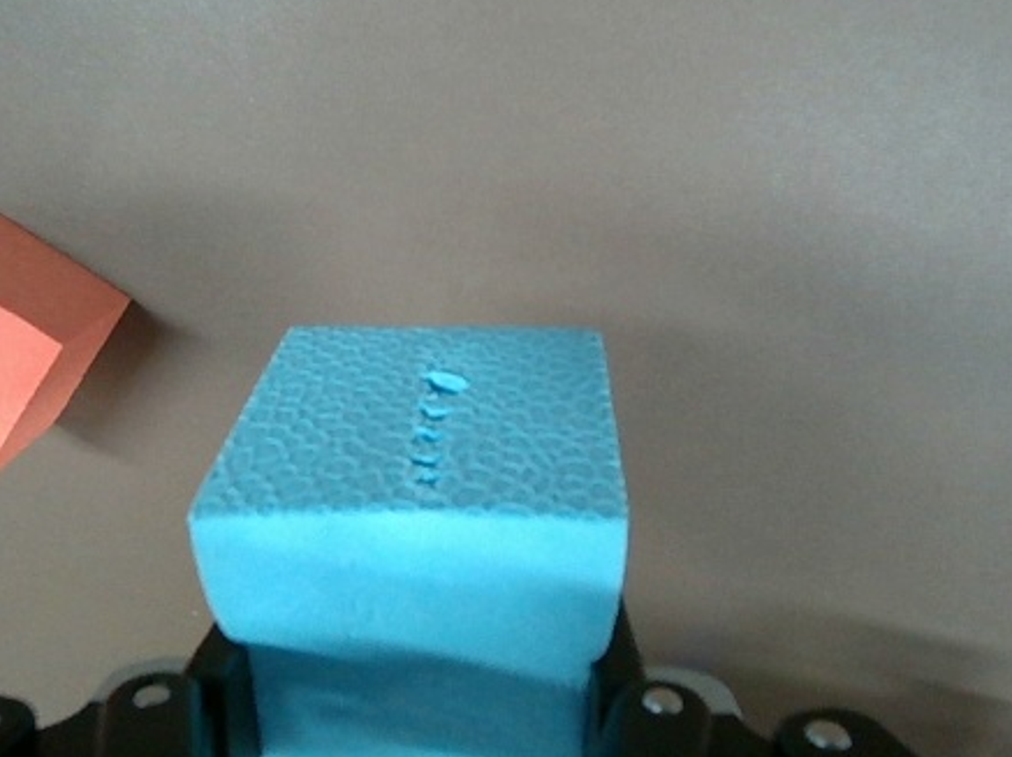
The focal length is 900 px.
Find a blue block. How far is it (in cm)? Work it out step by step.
Location: (411, 512)
Endpoints: (202, 583), (621, 583)
Size in pixels = 621 - 202 = 419 px
Real size ≈ 5.7 cm
Depth = focal length * real size / size in pixels = 900 * 5.7 / 419 = 12.2 cm
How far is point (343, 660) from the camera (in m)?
0.127
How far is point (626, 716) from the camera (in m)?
0.112
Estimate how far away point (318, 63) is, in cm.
30.7
